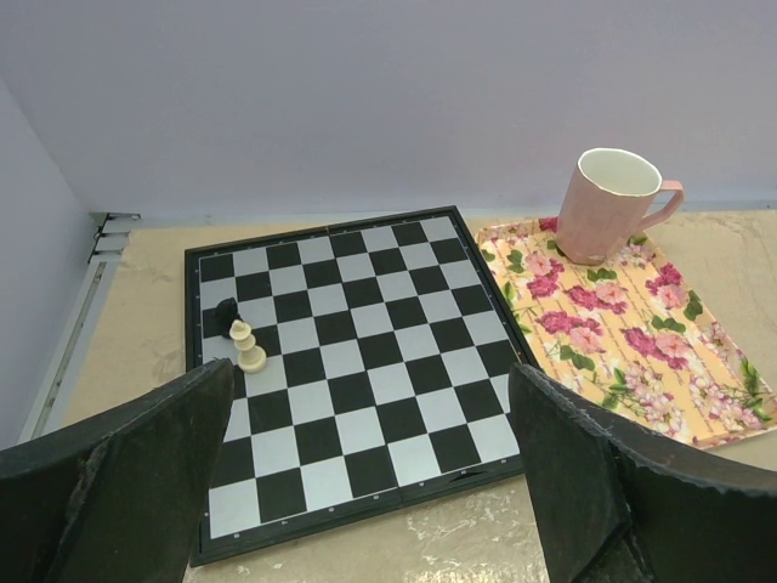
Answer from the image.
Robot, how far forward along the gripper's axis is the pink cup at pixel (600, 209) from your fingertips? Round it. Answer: 30 cm.
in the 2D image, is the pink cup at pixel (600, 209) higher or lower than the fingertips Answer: Higher.
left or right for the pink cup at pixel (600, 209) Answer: Right.
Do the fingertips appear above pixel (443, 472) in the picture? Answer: Yes.
